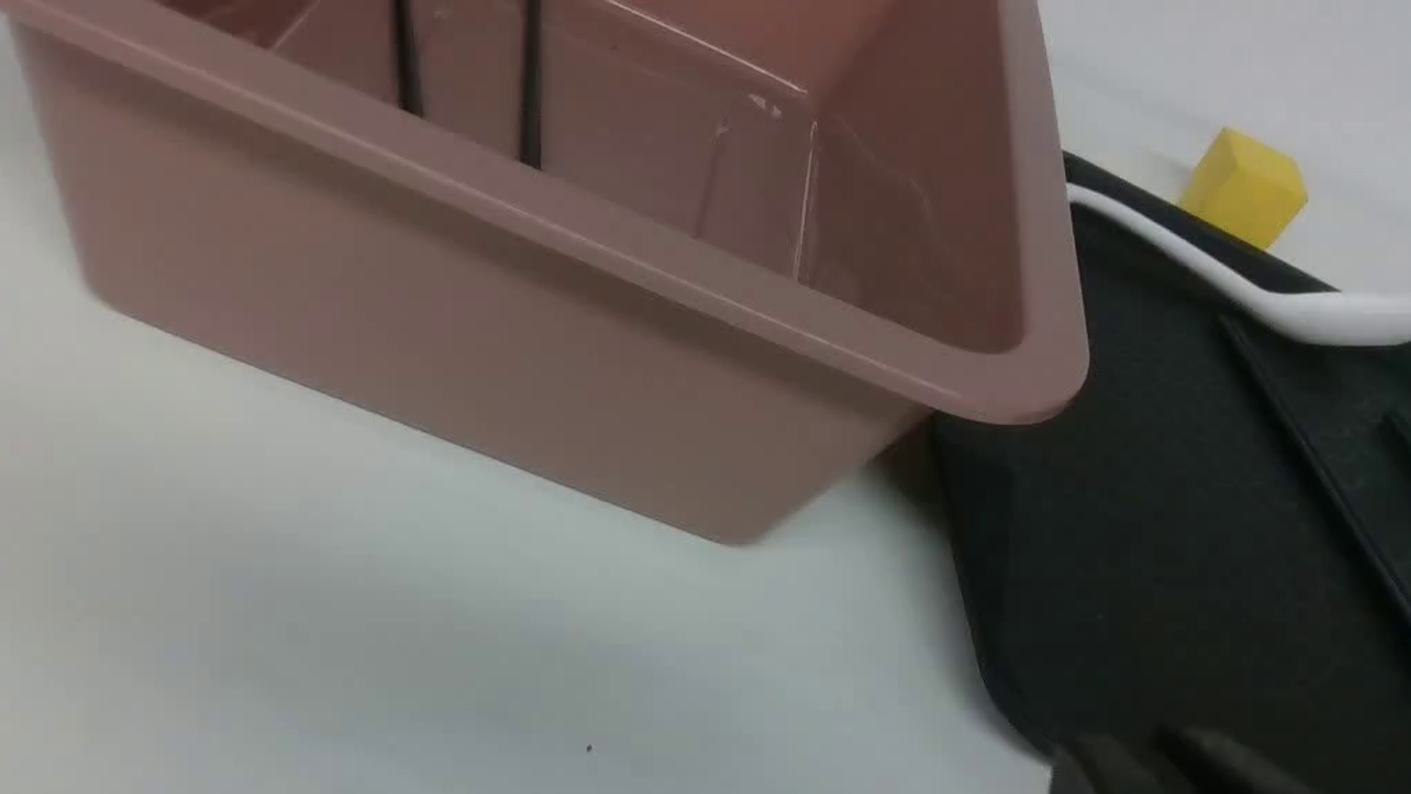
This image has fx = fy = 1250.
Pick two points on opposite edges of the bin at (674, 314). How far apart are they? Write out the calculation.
Physical span ≈ 20.8 cm
Opposite edges: (83, 271), (1075, 271)
Span in pixels = 1075 - 83 = 992 px
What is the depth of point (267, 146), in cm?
21.6
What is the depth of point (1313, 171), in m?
0.64
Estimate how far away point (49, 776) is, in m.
0.21
